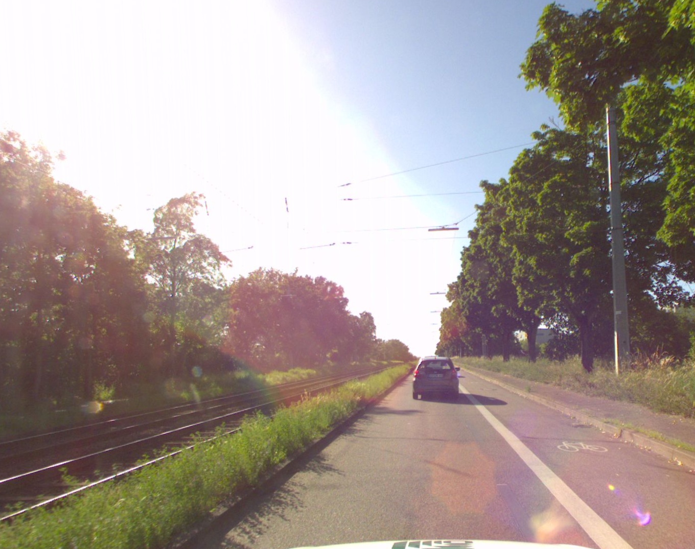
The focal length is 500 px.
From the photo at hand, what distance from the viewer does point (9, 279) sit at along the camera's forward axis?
2490cm

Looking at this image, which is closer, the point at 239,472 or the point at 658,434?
the point at 239,472

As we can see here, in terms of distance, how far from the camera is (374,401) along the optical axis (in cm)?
1602

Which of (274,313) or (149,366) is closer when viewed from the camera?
(149,366)

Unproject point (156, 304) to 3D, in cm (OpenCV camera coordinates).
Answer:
(-1200, 214, 3458)

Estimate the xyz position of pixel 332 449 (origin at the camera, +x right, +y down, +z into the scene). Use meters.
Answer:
(-0.22, 2.81, 7.90)

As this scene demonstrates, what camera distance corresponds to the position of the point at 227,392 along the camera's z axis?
79.2 feet

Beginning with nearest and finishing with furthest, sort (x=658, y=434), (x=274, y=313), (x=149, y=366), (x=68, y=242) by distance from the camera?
(x=658, y=434)
(x=68, y=242)
(x=149, y=366)
(x=274, y=313)

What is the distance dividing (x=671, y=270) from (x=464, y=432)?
1958 cm

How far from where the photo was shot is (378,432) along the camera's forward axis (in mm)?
9427

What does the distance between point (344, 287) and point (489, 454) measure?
69430mm

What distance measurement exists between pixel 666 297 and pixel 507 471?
53.1 feet

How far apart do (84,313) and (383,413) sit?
733 inches

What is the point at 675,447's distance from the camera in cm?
641

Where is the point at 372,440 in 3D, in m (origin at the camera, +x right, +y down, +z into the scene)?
(0.47, 2.94, 8.63)

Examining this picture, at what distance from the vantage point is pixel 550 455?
673 cm

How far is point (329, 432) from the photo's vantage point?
9154 millimetres

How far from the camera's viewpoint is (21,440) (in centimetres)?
1145

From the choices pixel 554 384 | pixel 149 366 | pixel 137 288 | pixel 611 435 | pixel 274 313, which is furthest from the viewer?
pixel 274 313

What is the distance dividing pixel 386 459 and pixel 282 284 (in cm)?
6090

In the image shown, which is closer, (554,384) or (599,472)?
(599,472)

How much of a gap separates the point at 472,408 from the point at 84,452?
896 cm

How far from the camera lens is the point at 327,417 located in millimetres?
9925
